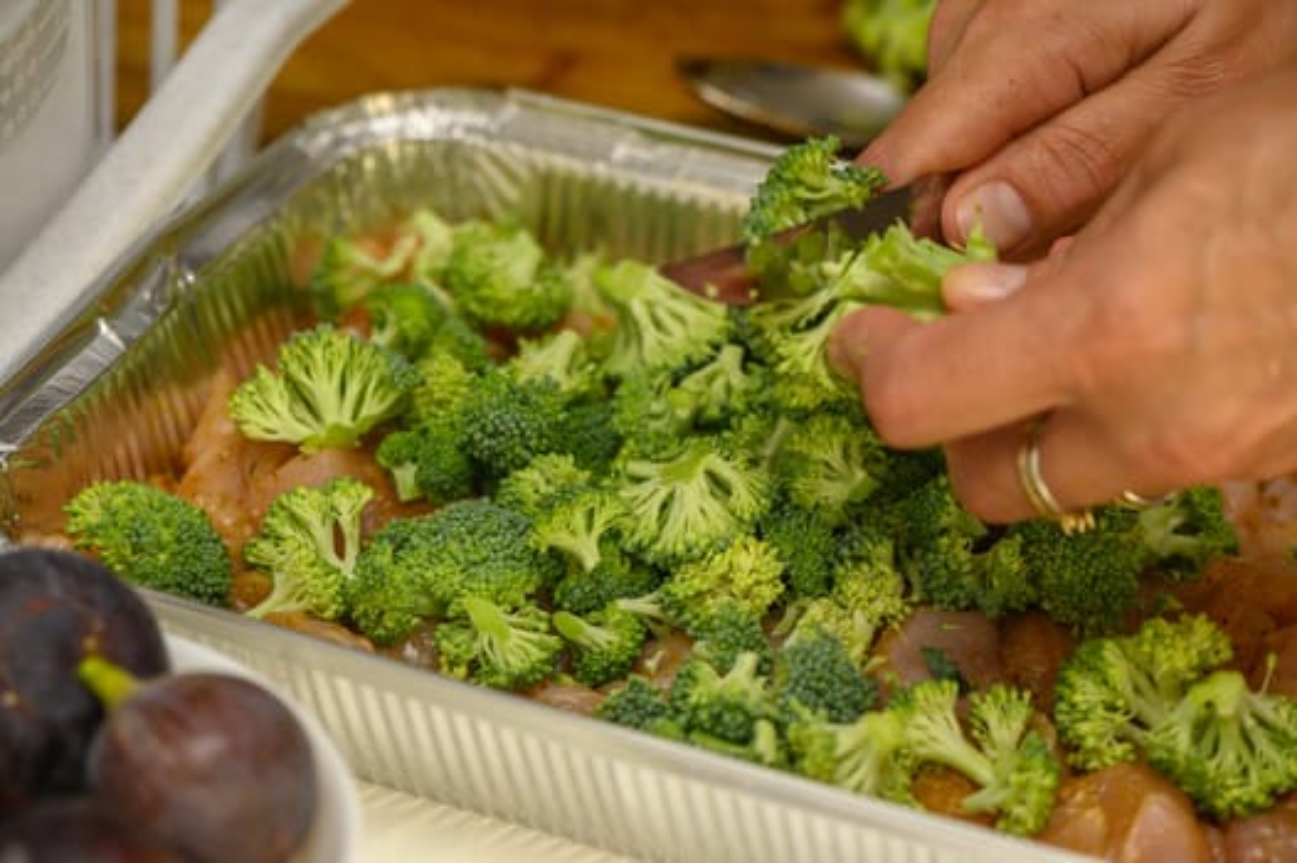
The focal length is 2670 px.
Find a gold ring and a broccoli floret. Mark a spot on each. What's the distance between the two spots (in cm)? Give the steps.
Gold ring: pixel (1044, 489), depth ~ 54.4 cm
Broccoli floret: pixel (445, 568), depth ~ 61.3 cm
Difference in the image plane ~ 12.9 cm
Depth difference = 61.3 - 54.4 = 6.9 cm
Straight-line distance = sqrt(difference in the image plane**2 + depth difference**2) = sqrt(12.9**2 + 6.9**2) = 14.6 cm
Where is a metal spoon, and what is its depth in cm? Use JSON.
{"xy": [797, 97], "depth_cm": 91.1}
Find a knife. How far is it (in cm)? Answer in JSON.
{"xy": [733, 260], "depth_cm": 67.4}
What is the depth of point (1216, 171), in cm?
51.6
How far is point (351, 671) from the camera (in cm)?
57.3
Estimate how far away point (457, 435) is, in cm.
66.1
